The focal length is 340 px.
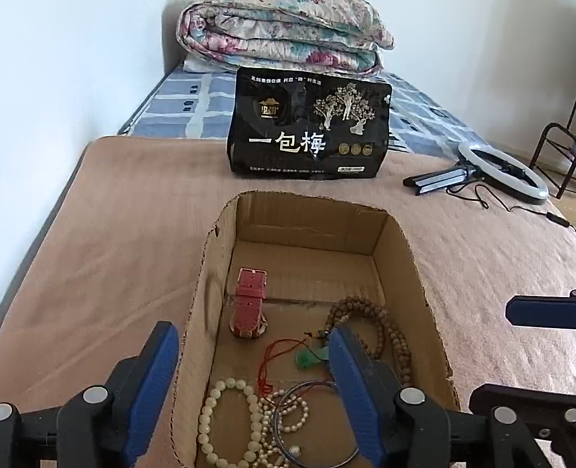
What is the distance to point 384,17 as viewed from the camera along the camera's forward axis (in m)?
1.340

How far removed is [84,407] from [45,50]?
1.410 feet

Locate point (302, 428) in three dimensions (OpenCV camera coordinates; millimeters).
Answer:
(14, 136, 208)

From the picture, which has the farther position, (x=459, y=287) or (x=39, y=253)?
(x=459, y=287)

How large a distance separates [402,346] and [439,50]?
176.8 centimetres

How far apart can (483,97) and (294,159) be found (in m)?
1.812

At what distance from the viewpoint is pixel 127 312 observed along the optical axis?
262 millimetres

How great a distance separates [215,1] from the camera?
2.710 feet

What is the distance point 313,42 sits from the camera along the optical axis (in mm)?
1001

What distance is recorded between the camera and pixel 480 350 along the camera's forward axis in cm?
28.4

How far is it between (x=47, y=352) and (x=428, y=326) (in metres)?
0.307

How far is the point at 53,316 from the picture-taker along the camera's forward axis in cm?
24.0

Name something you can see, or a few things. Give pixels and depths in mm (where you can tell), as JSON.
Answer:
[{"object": "cardboard box", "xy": [429, 315], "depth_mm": 236}, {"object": "pale bead bracelet", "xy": [228, 424]}]

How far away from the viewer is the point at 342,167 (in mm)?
487

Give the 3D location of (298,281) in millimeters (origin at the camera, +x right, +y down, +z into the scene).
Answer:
(10, 45, 321)

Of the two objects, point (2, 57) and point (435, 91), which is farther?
point (435, 91)

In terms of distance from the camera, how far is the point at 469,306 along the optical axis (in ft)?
1.089

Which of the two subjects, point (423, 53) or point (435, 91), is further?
point (435, 91)
